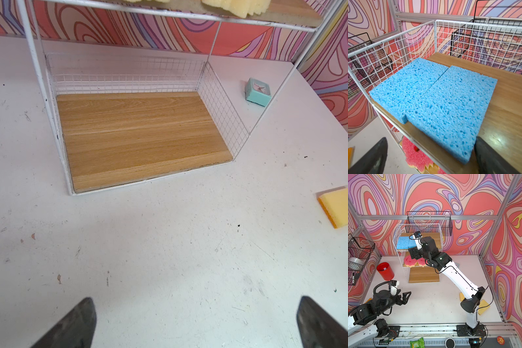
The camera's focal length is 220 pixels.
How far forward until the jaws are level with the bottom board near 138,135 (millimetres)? Looks like 337 mm.
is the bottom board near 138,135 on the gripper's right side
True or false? false
